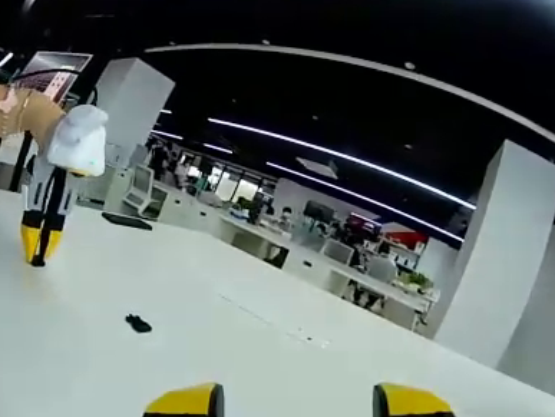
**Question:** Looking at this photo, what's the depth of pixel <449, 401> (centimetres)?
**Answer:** Roughly 37.3 centimetres.

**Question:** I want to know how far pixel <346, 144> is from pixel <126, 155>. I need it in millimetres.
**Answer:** Roughly 3161 millimetres.

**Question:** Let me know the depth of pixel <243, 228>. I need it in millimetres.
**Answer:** Roughly 2908 millimetres.

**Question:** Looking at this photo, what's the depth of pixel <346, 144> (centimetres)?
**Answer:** Roughly 413.3 centimetres.

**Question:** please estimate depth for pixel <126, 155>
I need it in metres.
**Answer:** Roughly 4.038 metres.

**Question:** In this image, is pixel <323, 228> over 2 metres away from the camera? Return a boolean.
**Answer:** True

